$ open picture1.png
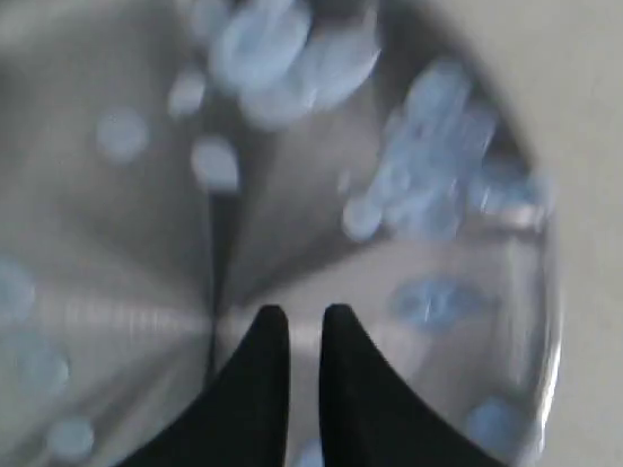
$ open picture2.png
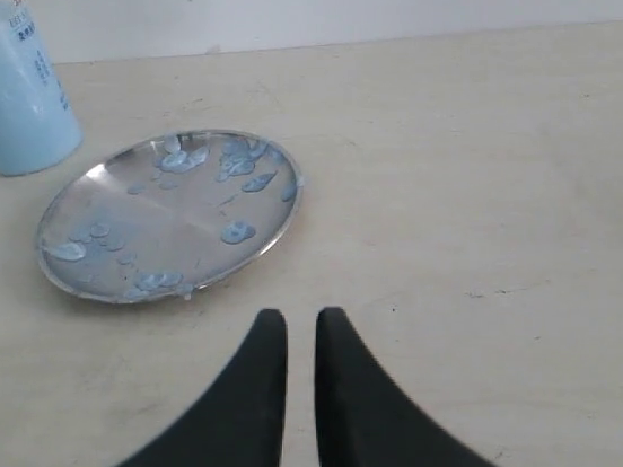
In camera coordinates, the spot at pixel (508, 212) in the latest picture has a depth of three hundred eighty-nine millimetres.
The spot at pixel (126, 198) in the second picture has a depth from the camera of four hundred fifty millimetres.
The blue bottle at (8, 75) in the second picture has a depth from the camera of four hundred forty-six millimetres.
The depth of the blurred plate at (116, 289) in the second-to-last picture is one hundred fifty-nine millimetres.
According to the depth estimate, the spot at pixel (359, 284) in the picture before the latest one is one hundred sixty-six millimetres from the camera.
